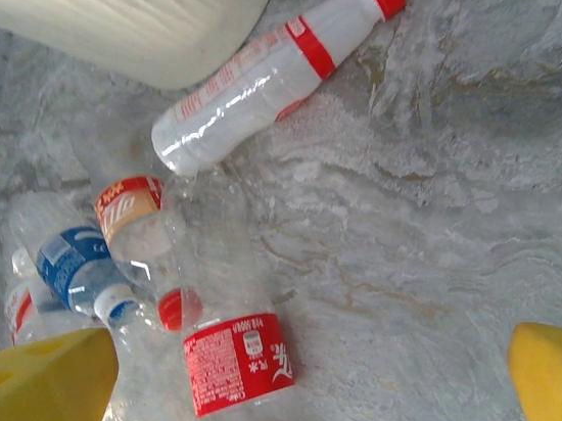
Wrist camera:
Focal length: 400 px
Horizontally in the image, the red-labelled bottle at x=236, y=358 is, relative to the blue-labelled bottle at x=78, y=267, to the right.
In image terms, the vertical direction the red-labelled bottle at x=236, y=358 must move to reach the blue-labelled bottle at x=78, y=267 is up.
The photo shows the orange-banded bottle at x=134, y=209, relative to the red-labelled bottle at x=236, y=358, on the left.
